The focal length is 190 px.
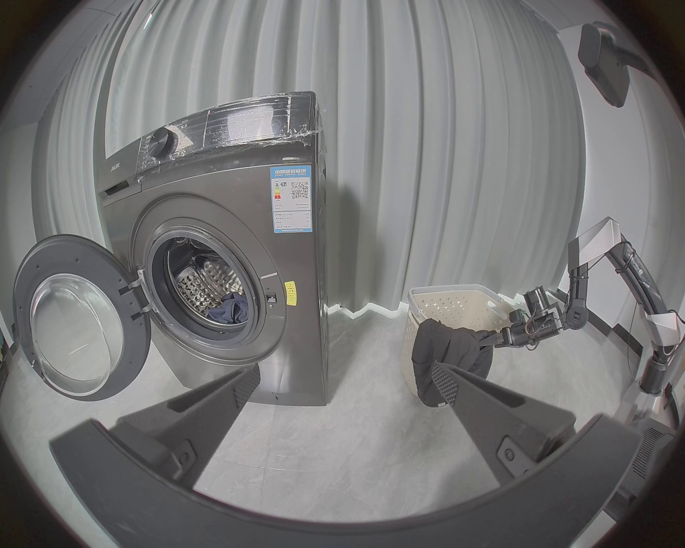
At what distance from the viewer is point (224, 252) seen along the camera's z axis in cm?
32.0

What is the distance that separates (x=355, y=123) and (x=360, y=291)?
837 millimetres

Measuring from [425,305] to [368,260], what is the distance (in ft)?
1.30

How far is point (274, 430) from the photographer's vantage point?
0.48 metres

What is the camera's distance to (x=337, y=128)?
72.2cm

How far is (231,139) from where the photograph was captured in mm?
228

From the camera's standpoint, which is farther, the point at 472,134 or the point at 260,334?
the point at 472,134

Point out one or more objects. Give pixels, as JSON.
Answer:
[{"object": "washing machine", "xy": [215, 250]}]

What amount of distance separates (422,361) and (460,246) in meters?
0.75

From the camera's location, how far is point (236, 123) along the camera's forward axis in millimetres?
222

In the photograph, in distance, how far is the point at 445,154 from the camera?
2.359 ft

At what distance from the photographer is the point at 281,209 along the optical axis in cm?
29.1

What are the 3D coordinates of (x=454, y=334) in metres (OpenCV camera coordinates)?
(0.289, 0.158, 0.421)

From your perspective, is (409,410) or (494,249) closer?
(409,410)

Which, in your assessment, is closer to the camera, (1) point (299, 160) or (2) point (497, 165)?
(1) point (299, 160)

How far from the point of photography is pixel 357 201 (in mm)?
812

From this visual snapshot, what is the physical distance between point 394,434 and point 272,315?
0.55m

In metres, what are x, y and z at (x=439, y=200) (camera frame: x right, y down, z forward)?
(0.482, -0.364, 0.822)
